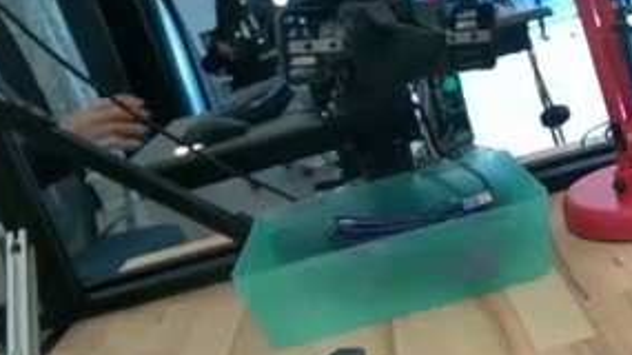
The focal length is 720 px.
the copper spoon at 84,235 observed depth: no copper spoon in this image
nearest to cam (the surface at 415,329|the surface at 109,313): the surface at 415,329
